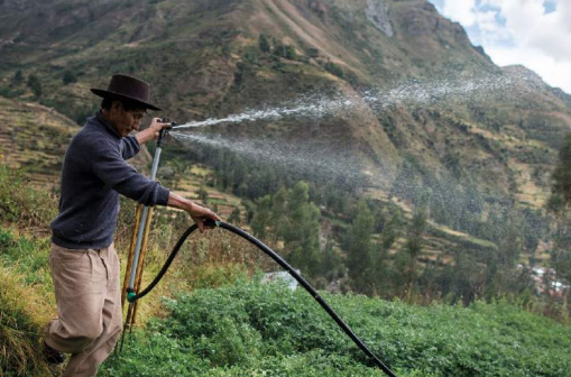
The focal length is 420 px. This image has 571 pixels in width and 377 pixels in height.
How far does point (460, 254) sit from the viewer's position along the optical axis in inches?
1860

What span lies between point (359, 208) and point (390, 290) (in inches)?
731

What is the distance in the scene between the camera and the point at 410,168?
76.3 meters

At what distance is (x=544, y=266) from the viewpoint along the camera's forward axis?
45644 mm

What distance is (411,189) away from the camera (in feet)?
225

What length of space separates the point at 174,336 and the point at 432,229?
67679mm

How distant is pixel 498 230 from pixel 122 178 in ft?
183

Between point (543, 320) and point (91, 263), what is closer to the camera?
point (91, 263)

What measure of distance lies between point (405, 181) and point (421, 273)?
116 feet

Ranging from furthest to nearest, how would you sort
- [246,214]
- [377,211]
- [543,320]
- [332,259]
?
[377,211] → [332,259] → [246,214] → [543,320]

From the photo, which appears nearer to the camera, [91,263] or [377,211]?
[91,263]

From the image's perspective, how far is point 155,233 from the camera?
8092 mm

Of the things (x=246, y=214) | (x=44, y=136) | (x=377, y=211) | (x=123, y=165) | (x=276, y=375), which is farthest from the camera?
(x=377, y=211)

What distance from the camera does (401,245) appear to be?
54.2 meters

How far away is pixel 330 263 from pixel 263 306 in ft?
121

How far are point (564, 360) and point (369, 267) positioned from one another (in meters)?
33.8

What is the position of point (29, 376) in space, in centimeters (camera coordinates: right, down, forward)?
(-230, 169, 365)

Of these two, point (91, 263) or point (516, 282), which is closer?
point (91, 263)

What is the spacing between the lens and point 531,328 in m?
8.65

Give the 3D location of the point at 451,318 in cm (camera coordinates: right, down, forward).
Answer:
(330, 259, 814)

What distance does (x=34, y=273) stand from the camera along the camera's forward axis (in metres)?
5.13

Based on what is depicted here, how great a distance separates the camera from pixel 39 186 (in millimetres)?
8537

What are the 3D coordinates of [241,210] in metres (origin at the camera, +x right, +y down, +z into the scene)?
(-4.13, 2.16, 39.51)
